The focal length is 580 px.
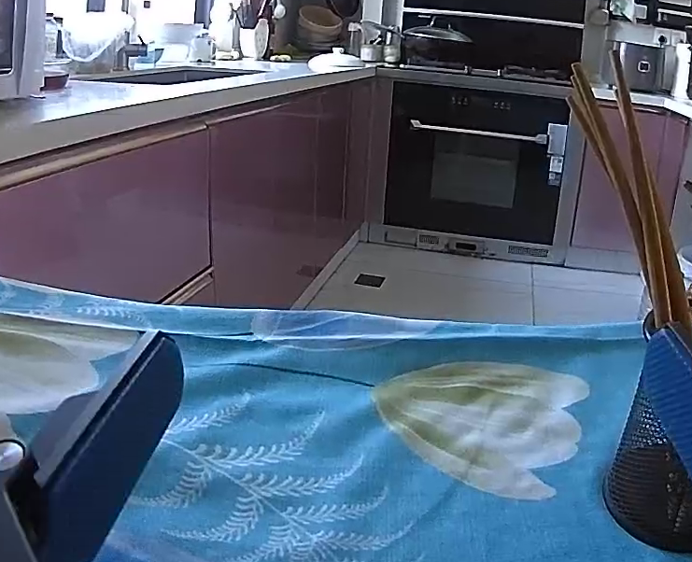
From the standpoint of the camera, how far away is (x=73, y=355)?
349 millimetres

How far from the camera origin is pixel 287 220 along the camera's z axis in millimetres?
1661

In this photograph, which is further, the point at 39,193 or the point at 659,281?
the point at 39,193

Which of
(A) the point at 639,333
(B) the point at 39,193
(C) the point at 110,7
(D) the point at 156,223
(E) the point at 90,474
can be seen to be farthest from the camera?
(C) the point at 110,7

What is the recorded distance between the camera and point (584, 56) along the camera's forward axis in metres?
2.43

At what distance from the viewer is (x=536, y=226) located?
2388mm

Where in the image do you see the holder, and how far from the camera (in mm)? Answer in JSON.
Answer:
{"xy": [650, 487], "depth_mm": 226}

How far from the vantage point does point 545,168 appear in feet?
7.45

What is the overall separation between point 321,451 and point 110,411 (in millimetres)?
219

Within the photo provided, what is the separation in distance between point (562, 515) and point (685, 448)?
0.603 ft

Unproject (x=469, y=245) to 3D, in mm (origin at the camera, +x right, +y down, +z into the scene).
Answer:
(543, -154, 2503)

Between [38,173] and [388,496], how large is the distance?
2.085 ft

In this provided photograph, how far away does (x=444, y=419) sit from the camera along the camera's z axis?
1.066ft

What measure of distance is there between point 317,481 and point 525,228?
229.6cm

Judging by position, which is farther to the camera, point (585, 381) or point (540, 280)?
point (540, 280)

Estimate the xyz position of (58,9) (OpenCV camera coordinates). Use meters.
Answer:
(-0.877, -0.743, 1.406)

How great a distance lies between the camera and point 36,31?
0.73 meters

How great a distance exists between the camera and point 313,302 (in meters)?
2.05
